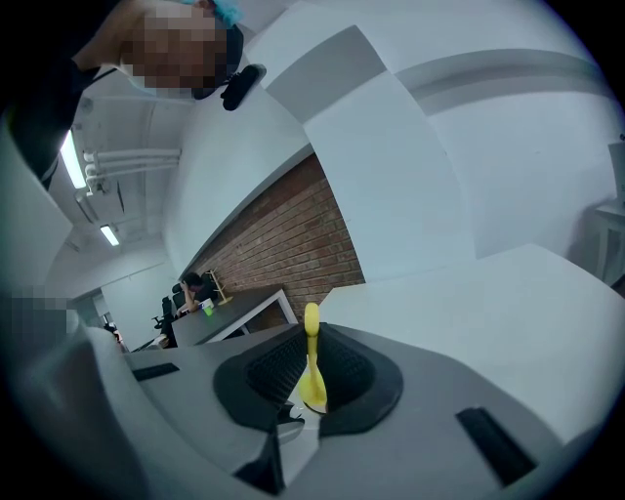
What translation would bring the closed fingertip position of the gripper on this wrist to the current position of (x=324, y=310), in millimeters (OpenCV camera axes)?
(39, 151, 381)

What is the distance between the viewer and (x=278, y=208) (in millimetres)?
898

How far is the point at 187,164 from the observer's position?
1.161m

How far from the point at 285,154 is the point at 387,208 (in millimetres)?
528

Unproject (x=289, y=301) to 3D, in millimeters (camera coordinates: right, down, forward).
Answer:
(-202, 391, 1102)

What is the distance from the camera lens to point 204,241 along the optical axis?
1.335 meters

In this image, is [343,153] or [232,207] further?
[232,207]

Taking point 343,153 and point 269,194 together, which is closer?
point 343,153

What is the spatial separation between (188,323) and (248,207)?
1031 millimetres

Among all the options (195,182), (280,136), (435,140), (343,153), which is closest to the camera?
(435,140)

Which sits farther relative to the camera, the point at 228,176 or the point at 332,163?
the point at 228,176

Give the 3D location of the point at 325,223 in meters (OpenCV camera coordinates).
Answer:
(0.054, -0.149, 0.775)

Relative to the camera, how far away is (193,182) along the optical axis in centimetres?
116.2

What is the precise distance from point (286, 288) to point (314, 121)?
1017 mm

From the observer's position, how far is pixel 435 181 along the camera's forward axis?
1.120ft

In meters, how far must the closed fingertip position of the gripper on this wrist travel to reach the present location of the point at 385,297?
0.384

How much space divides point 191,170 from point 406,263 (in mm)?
1931

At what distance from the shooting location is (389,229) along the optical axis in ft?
1.512

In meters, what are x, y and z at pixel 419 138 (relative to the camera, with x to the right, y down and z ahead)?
(0.311, -0.339, 0.322)

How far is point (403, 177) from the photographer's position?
0.387 meters

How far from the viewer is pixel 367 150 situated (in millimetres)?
416

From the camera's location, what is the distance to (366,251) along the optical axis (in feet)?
1.728

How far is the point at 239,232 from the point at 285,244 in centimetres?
51.1

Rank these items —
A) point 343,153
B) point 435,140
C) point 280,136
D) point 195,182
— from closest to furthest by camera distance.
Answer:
1. point 435,140
2. point 343,153
3. point 280,136
4. point 195,182

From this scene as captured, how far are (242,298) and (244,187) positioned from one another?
0.838 metres

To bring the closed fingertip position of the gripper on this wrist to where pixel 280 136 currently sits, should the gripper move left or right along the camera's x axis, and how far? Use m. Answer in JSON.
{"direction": "left", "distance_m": 0.164}

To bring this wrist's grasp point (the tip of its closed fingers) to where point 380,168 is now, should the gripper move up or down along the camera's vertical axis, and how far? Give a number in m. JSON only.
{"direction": "up", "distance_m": 0.319}
